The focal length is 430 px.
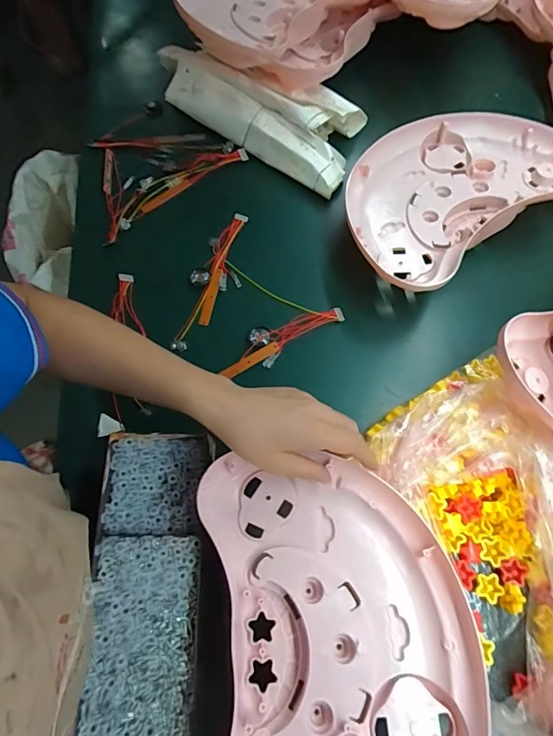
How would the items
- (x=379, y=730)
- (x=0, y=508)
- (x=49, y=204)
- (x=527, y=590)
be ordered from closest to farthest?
1. (x=0, y=508)
2. (x=379, y=730)
3. (x=527, y=590)
4. (x=49, y=204)

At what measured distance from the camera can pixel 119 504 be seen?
431mm

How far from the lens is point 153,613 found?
39.2 centimetres

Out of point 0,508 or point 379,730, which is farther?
point 379,730

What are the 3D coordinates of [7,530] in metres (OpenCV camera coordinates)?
(-0.158, 0.096, 0.254)

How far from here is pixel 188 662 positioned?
37.9 cm

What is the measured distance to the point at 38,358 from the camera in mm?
346

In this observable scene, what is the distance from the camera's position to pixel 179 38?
0.74 meters

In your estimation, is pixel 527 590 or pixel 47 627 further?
pixel 527 590

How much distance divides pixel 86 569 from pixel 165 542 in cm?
9.3

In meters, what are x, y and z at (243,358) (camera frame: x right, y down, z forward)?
(-0.040, -0.011, 0.519)

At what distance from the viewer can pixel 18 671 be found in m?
0.24

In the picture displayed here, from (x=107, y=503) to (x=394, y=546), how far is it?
10.96 inches

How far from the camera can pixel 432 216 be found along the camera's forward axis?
0.56 m

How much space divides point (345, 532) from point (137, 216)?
48.9 cm

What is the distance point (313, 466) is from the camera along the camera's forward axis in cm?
39.8

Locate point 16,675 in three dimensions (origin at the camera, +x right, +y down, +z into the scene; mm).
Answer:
(-147, 174, 244)

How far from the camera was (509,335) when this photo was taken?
0.45m

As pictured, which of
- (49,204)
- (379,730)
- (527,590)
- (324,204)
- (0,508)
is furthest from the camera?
(49,204)

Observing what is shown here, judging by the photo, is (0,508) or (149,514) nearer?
(0,508)

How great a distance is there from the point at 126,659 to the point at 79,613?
0.11m

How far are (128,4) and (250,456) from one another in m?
0.93

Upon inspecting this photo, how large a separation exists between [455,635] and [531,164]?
60.6 centimetres
